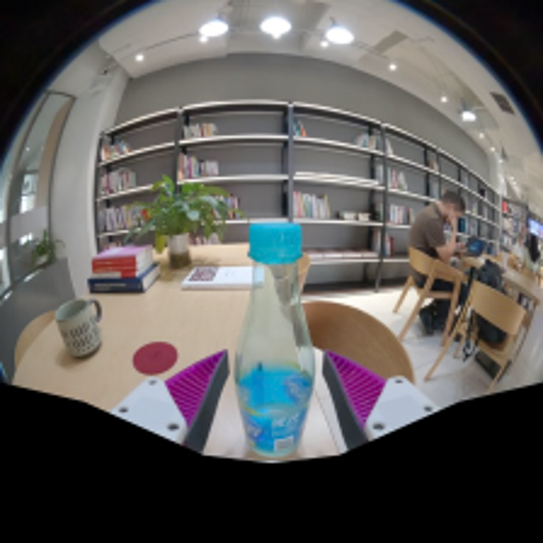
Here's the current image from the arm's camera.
Tell me if the surface at (204, 253) is nearer to the camera than 5 ft. Yes
Does the surface at (265, 209) appear deeper in the image than the surface at (357, 316)? Yes
Compute the depth of the surface at (250, 93) in camera coordinates. Measure in feet. 5.8 ft
